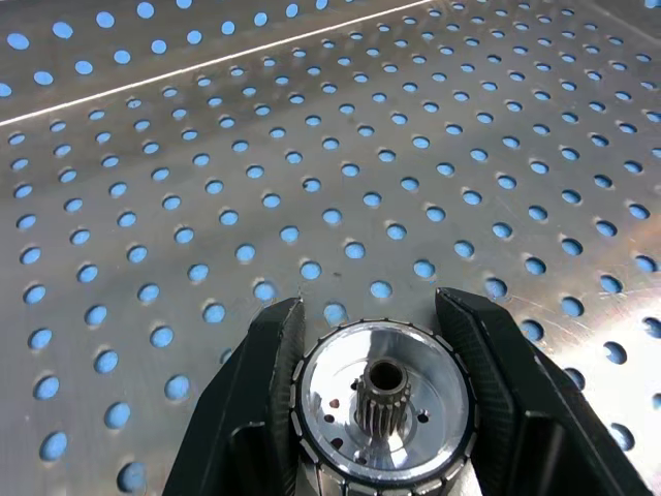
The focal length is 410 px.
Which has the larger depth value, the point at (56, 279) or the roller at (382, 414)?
point at (56, 279)
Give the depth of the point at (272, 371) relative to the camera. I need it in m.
0.074
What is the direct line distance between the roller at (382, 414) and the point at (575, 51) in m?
0.202
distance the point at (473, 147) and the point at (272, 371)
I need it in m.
0.120
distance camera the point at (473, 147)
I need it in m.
0.154
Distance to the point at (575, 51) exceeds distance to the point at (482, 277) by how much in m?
0.070
